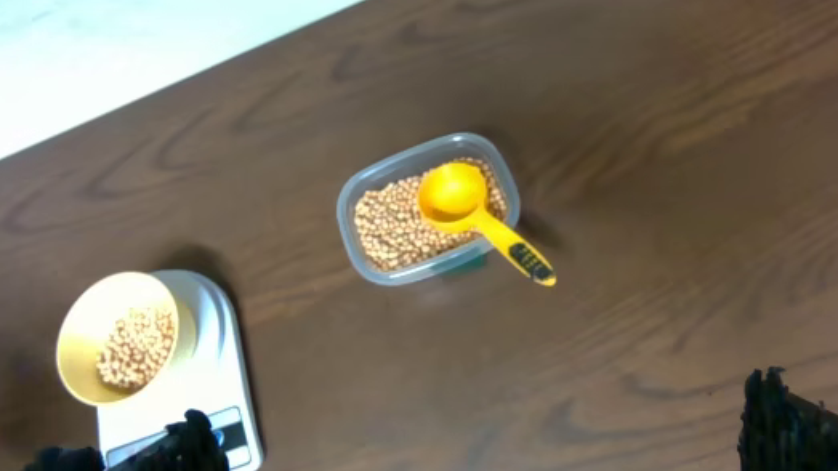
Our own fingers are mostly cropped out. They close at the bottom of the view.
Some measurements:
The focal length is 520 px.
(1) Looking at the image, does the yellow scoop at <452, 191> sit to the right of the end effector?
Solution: no
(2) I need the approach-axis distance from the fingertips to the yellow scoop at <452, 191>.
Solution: The yellow scoop at <452, 191>: 394 millimeters.
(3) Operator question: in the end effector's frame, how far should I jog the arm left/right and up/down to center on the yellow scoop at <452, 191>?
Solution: You'd move 12 millimeters left and 71 millimeters down.
